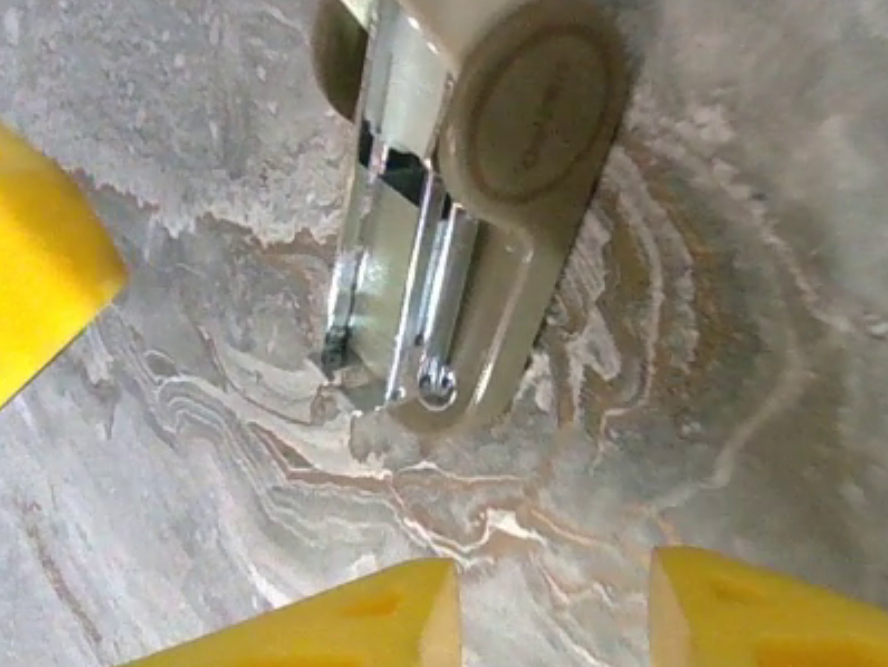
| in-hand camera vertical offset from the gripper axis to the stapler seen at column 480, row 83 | Up 5 cm |
